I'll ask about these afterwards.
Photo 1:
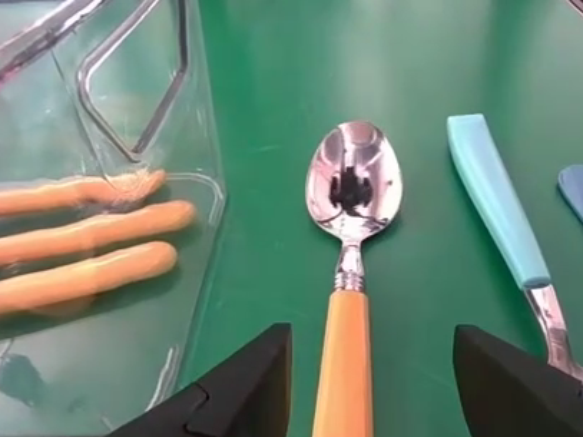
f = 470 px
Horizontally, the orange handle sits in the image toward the left.
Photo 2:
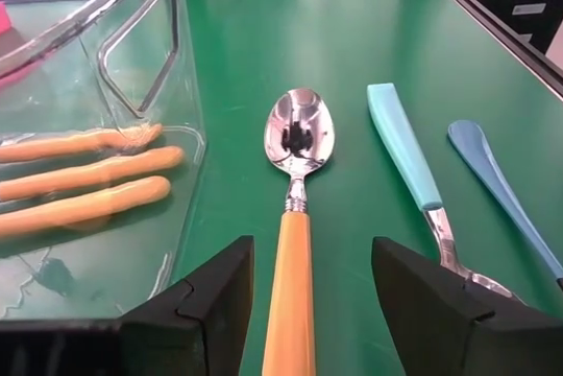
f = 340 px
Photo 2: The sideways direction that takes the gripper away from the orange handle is right.
